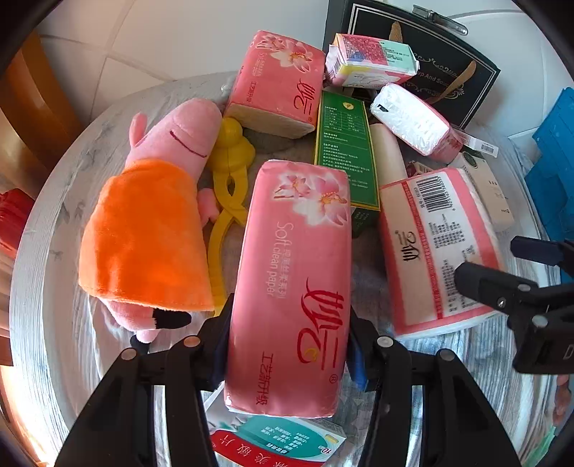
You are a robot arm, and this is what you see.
**Please work out how wide the pink tissue pack is. (Unit: meters) Just the number.**
0.045

**What distance separates the pink tissue pack from the camera? (Unit: meters) Just the number.**
0.081

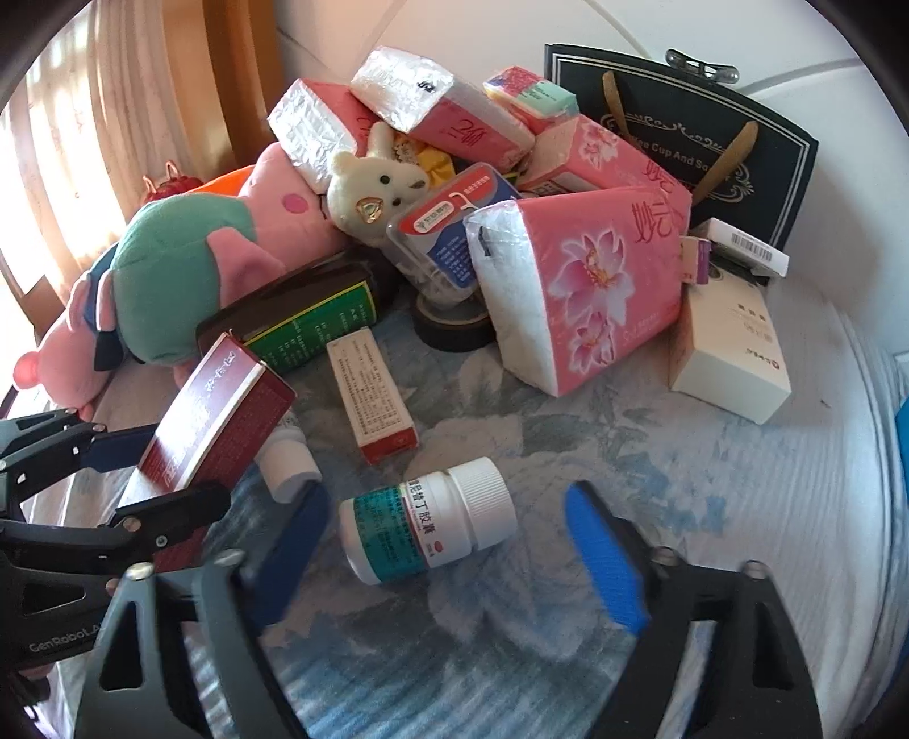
**What distance separates the red box @ (222,410) from the camera? (Unit: meters) Just the number.**
0.115

